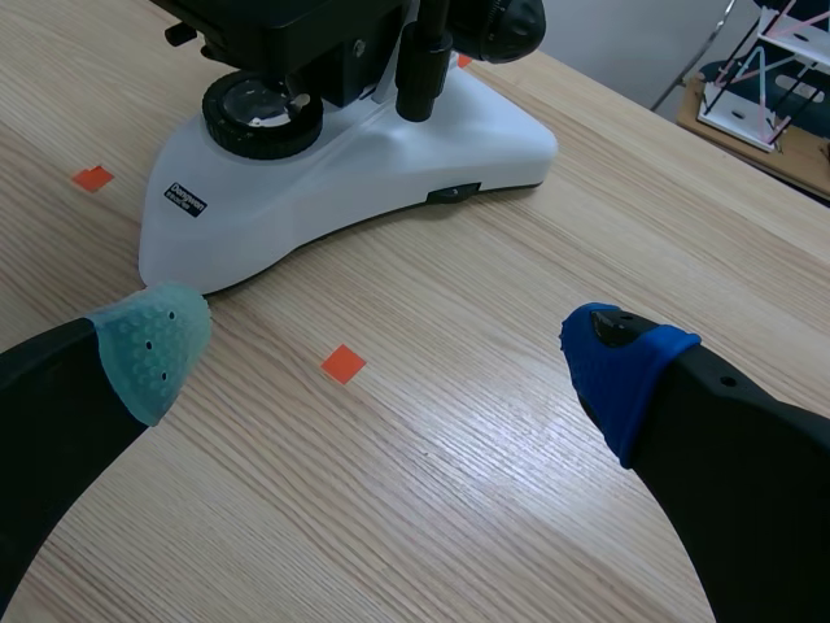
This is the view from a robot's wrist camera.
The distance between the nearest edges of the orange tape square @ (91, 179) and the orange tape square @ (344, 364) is 195 millimetres.
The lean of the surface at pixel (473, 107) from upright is 76°.
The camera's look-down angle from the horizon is 59°.
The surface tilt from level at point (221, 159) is 25°.
